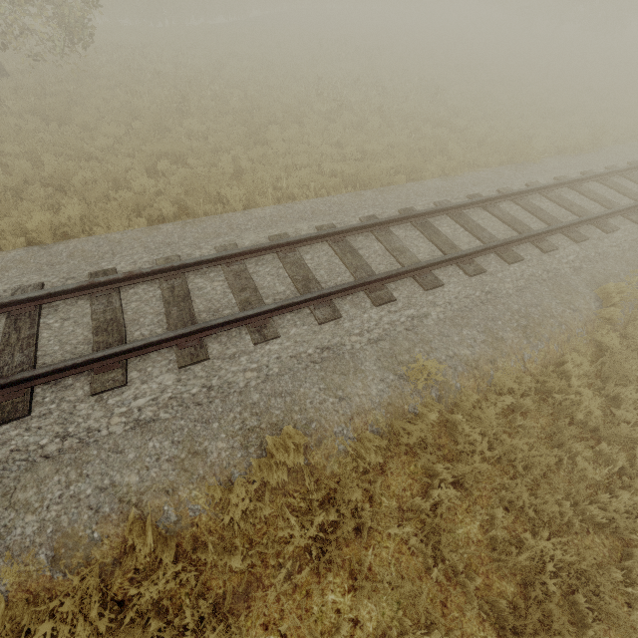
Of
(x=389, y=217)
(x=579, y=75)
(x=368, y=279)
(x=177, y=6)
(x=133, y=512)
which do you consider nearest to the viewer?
(x=133, y=512)

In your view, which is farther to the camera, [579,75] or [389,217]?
[579,75]

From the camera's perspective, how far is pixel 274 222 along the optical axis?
284 inches

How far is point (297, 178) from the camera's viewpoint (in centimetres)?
897

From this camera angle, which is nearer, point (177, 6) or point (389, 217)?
point (389, 217)

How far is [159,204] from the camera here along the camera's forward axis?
7777 millimetres

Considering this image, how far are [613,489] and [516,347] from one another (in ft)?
7.36

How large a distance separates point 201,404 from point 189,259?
8.70 feet

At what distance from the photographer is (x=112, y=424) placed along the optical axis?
3.99 meters

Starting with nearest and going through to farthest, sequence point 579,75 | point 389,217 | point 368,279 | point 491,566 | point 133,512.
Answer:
point 133,512 < point 491,566 < point 368,279 < point 389,217 < point 579,75

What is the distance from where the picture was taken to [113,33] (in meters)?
18.5

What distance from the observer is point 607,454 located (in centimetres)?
469

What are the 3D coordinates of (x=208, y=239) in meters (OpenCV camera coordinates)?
(-2.26, -1.63, 6.55)

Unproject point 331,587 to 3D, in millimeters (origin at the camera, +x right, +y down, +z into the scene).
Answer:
(134, 2897, 3439)

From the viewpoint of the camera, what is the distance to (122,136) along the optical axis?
9.98 m

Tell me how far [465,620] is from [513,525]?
4.19 feet

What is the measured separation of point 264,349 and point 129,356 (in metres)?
1.87

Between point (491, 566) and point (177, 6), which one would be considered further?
point (177, 6)

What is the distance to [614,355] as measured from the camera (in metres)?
5.80

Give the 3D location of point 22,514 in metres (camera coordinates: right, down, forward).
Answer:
(-3.15, 2.08, 3.39)

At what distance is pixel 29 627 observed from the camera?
3010 mm

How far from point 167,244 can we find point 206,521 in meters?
5.04

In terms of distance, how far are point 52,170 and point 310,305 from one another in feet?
26.3
